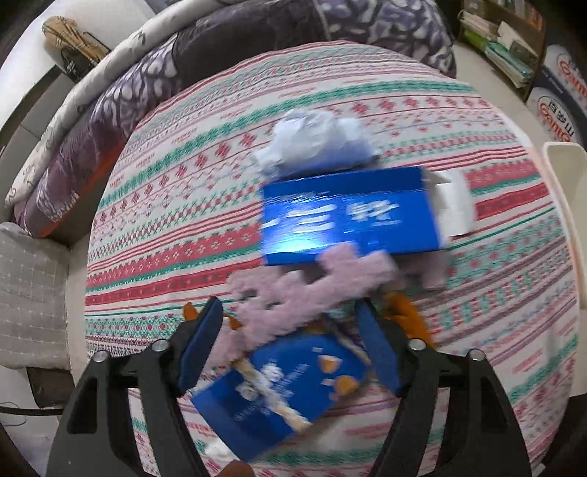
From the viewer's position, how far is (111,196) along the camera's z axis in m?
0.261

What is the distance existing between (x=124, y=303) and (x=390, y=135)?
1.049 feet

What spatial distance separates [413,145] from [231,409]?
235mm

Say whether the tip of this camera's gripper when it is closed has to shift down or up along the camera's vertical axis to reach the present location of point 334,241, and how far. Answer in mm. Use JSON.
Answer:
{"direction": "up", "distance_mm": 36}

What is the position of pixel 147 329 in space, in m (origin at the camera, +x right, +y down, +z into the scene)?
(-0.140, 0.085, 0.180)

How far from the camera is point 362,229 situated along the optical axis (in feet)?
0.391

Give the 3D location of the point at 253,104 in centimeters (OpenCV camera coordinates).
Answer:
(-4.0, -15.4, 21.6)

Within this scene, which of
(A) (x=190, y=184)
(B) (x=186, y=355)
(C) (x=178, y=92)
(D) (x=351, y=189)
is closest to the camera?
(B) (x=186, y=355)

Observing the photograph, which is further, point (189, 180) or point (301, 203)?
point (189, 180)

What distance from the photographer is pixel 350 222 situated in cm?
12.2

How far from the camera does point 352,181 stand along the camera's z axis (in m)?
0.129

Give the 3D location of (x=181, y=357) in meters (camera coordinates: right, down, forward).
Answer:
(-0.039, 0.041, 0.068)

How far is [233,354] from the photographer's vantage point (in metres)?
0.118

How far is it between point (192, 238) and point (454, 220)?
0.719ft

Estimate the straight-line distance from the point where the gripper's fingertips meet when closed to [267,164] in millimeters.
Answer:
89

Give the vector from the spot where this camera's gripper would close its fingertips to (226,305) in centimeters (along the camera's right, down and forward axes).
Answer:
(-4.8, 1.4, 3.5)

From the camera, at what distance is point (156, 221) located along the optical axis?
0.214m

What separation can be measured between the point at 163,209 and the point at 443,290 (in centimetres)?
26.7

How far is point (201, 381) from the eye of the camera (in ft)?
0.497

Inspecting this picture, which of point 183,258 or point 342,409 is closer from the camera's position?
point 342,409

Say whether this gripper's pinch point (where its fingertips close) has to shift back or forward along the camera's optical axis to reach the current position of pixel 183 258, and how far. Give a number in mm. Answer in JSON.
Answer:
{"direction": "forward", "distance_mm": 58}

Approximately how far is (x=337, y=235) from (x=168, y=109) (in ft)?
1.189

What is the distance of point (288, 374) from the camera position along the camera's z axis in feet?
0.361

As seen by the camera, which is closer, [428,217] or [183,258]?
[428,217]

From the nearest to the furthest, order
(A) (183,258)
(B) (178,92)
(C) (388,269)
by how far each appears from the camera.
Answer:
(C) (388,269)
(A) (183,258)
(B) (178,92)

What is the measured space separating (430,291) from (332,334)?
2.88 inches

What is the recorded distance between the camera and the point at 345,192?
130 mm
